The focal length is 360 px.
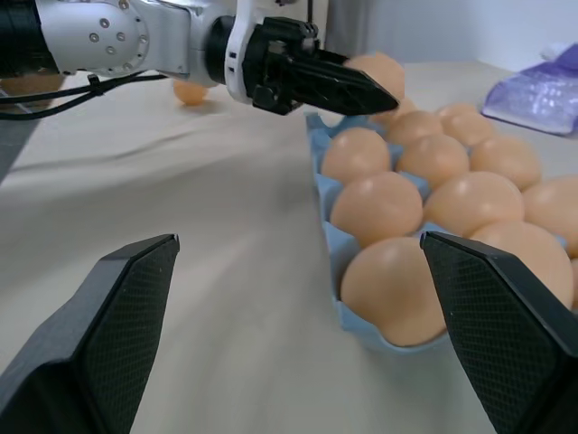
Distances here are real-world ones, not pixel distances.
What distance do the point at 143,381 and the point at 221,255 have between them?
119mm

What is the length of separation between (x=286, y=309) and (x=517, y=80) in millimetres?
441

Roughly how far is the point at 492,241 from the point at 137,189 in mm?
223

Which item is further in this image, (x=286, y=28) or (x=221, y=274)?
(x=286, y=28)

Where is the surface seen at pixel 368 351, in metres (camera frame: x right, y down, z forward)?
(0.035, 0.055, 0.144)

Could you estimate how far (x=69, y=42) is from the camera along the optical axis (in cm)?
22.8

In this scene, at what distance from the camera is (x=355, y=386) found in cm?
13.1

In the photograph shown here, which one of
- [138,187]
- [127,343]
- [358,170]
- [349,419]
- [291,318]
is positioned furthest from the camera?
[138,187]

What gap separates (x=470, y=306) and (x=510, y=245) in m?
0.089

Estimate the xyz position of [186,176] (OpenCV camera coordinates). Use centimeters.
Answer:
(-7.4, -3.0, 27.2)

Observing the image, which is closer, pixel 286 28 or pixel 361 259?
pixel 361 259

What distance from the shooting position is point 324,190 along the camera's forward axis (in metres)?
0.195

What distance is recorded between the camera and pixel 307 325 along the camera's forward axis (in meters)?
0.155

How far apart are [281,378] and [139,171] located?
0.682 ft

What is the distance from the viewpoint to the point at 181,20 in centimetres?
24.8

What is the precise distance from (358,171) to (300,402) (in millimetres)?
129

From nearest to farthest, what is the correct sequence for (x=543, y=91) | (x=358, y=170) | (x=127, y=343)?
(x=127, y=343) → (x=358, y=170) → (x=543, y=91)

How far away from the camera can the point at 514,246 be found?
0.148 meters

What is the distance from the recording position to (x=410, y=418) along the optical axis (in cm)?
12.1

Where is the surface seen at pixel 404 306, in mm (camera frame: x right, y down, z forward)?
(44, 33, 131)

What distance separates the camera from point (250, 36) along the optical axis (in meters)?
0.238

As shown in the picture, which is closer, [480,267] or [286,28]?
[480,267]

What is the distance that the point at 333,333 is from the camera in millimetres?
152
